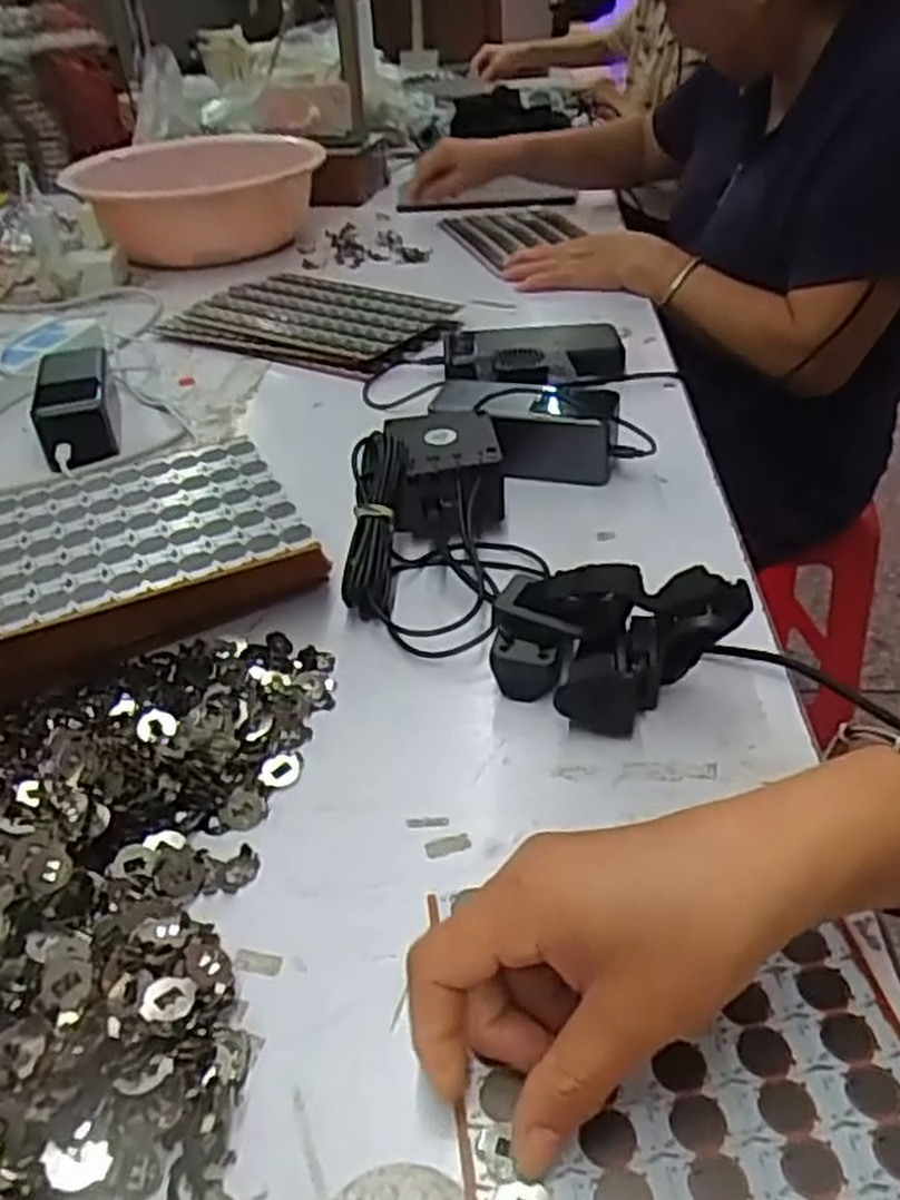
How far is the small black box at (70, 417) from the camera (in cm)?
72.9
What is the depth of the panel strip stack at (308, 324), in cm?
92.0
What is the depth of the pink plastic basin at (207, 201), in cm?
120.5
